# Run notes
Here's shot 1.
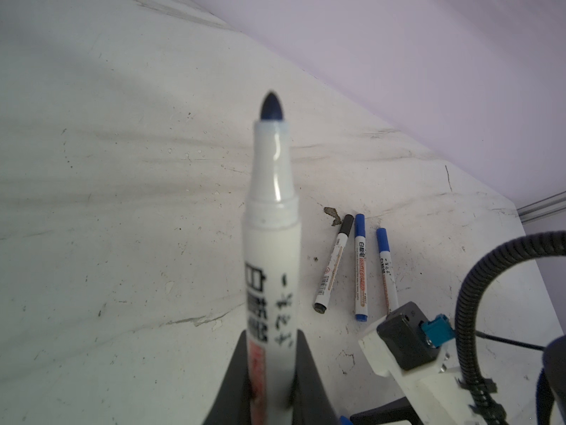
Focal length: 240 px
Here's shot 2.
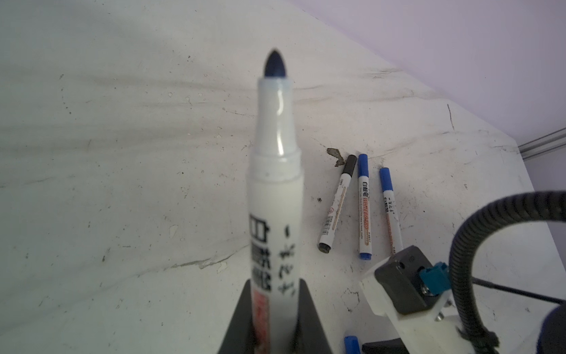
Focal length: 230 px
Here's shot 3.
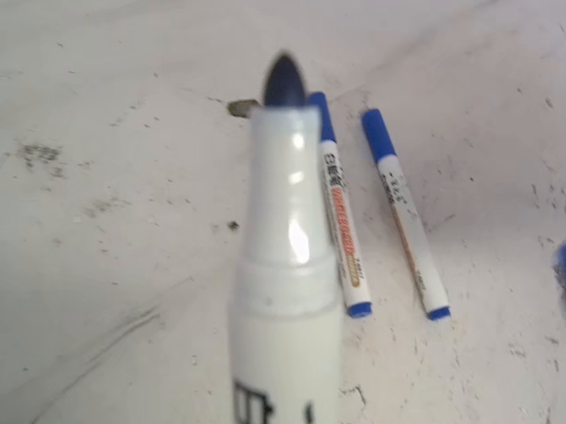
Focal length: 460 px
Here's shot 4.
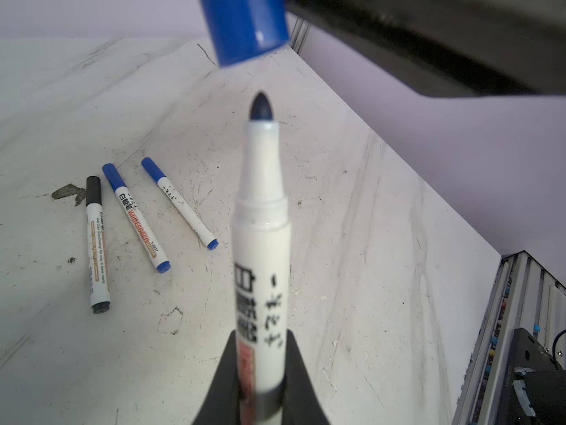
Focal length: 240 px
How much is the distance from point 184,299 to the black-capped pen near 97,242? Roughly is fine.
4in
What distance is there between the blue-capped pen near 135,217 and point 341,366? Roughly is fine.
11in
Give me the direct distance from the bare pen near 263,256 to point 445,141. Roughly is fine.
25in
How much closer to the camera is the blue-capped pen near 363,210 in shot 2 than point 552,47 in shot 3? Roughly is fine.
7in
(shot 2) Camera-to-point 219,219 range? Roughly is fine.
9in
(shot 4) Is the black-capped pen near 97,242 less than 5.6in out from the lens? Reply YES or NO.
NO
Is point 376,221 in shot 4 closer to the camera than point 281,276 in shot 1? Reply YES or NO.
NO
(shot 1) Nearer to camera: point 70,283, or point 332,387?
Point 70,283
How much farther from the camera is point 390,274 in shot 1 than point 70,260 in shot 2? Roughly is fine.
6in
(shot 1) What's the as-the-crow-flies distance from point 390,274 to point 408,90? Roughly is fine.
13in
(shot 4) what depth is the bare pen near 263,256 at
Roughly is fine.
2in
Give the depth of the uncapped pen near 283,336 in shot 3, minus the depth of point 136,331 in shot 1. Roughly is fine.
-6in
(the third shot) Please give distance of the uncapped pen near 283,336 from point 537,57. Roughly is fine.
20in
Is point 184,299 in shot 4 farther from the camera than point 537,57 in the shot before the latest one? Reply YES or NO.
NO
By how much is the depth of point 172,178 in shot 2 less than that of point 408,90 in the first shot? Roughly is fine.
9in
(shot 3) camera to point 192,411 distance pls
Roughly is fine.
8in
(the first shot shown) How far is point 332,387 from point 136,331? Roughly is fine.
8in
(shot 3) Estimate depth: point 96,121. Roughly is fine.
10in
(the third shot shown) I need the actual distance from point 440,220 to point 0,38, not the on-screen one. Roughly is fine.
11in
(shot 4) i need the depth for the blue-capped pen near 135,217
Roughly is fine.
10in
